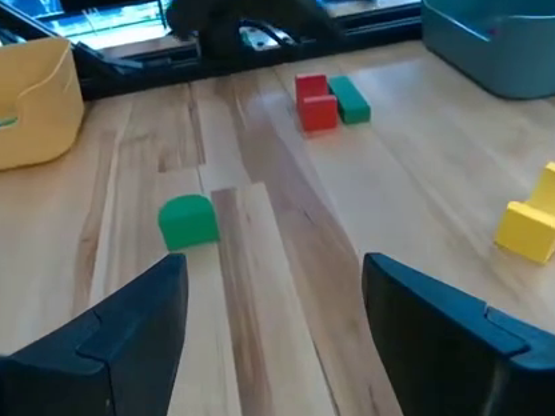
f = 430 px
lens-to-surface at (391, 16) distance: 57 cm
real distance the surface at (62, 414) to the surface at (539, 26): 42 cm
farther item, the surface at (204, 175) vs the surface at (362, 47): the surface at (362, 47)
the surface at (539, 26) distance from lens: 36 cm
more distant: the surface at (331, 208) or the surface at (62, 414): the surface at (331, 208)
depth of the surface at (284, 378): 23 cm
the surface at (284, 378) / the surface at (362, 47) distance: 43 cm
